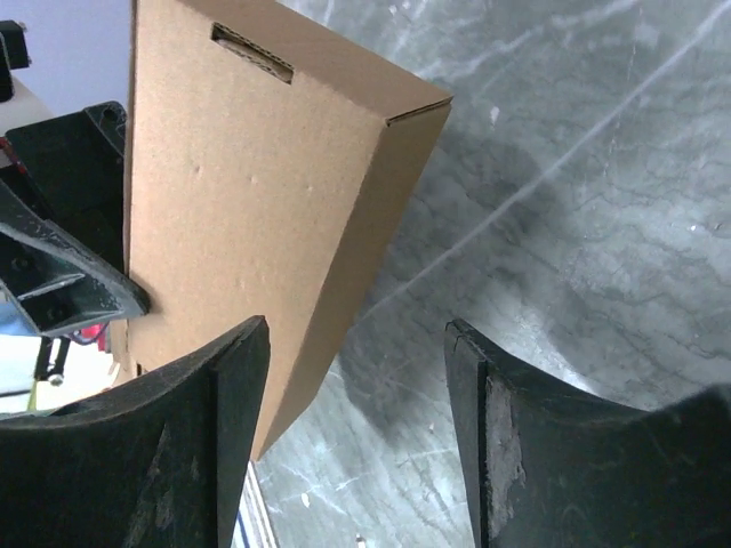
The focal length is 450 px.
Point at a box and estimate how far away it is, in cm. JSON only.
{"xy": [282, 142], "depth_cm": 13.1}
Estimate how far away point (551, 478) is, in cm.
6.6
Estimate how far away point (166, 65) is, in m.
0.140
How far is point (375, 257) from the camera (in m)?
0.172
